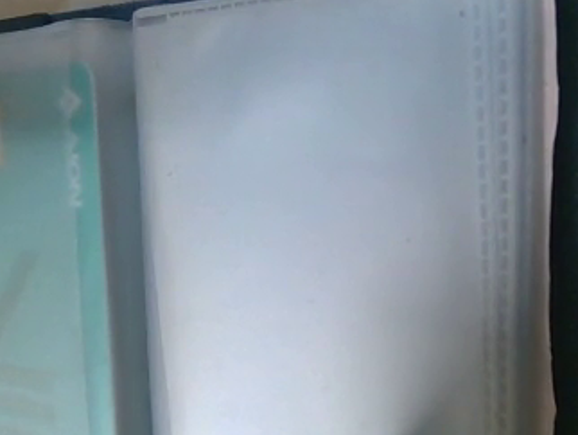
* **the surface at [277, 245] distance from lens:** 9.5 cm
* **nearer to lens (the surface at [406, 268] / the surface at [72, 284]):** the surface at [406, 268]
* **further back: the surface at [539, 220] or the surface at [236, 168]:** the surface at [236, 168]
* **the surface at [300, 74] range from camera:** 9.0 cm
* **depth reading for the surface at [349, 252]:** 8.8 cm
